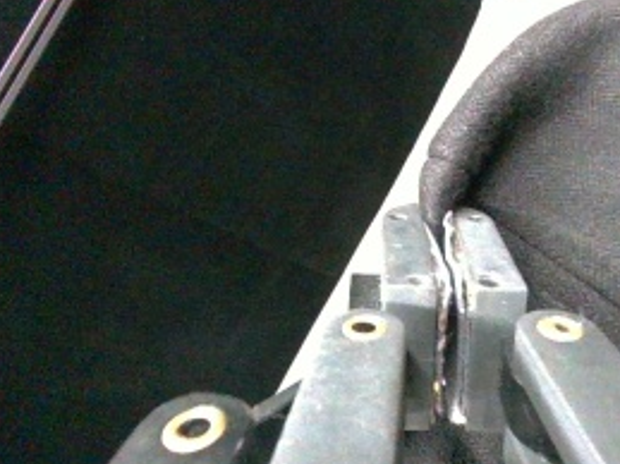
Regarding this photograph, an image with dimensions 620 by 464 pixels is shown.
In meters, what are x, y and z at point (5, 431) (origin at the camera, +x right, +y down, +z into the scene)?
(-0.647, 0.430, 1.244)

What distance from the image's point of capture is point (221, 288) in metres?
1.333

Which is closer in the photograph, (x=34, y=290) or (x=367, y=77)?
(x=34, y=290)

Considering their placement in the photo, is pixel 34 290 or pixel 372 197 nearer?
pixel 34 290

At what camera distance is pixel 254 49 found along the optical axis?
116.0 centimetres

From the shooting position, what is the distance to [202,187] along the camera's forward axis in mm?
1220

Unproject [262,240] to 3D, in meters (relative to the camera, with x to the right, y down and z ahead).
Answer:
(-0.114, 0.020, 1.331)

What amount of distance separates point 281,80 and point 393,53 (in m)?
0.319

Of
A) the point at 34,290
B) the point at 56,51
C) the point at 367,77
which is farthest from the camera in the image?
the point at 367,77

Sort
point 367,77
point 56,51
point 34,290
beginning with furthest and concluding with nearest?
point 367,77
point 34,290
point 56,51

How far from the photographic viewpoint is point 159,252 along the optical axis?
123.4cm

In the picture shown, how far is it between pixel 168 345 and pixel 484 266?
1324 mm

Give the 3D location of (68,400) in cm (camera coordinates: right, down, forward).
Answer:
(-53.7, 37.9, 127.7)

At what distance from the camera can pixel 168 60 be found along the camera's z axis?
3.595 ft

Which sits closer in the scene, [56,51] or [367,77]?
[56,51]

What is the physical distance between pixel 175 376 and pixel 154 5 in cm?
86.2

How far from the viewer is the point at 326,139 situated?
1313mm

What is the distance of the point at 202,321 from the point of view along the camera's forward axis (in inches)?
52.92

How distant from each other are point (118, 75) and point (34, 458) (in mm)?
885

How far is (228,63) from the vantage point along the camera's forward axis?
3.757 feet

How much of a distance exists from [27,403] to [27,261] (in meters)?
0.336

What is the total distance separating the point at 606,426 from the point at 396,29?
4.494ft

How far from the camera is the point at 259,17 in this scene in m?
1.142
